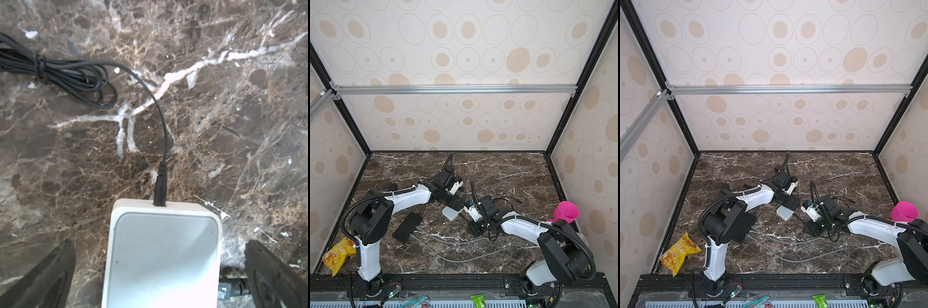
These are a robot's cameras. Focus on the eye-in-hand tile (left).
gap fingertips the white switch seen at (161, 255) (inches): 0.3
